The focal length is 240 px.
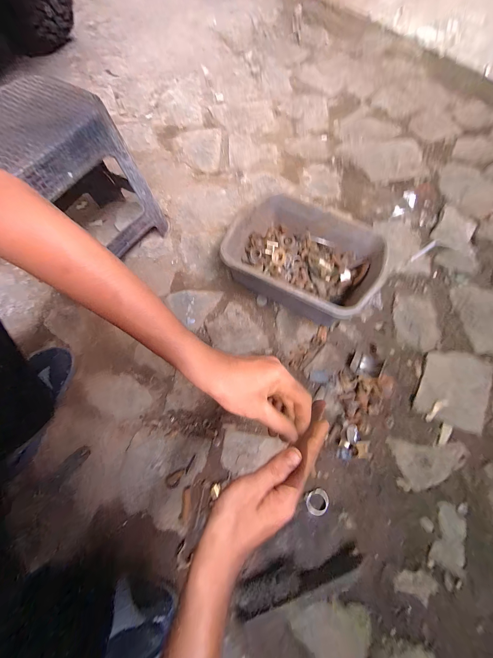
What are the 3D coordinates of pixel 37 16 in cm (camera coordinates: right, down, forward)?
(-72.6, -108.4, 82.3)

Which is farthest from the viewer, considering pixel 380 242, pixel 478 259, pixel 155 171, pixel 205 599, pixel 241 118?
pixel 241 118

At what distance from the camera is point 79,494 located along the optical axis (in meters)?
0.465

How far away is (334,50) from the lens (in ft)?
3.396

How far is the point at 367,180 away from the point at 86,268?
0.884m

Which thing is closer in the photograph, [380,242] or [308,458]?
[308,458]

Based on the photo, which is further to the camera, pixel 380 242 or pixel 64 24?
pixel 64 24

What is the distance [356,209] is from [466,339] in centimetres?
46.1

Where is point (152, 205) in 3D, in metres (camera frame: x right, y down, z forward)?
(-0.235, -0.308, 0.591)

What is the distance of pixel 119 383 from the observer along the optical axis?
21.46 inches

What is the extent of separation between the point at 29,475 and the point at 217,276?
0.570 metres

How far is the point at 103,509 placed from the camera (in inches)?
17.97

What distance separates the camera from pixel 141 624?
1.199 feet

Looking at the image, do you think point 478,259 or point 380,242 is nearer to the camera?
point 380,242

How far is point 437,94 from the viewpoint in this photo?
3.045 feet

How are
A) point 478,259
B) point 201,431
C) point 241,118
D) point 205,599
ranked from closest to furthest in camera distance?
point 205,599 < point 201,431 < point 478,259 < point 241,118

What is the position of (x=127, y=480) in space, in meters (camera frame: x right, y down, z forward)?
(-0.237, 0.302, 0.473)

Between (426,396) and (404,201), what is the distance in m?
0.583

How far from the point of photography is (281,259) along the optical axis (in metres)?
0.575

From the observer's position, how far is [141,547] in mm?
427

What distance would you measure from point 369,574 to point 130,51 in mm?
1849

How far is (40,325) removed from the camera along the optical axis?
1.911 ft

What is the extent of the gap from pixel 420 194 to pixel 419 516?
0.853 metres
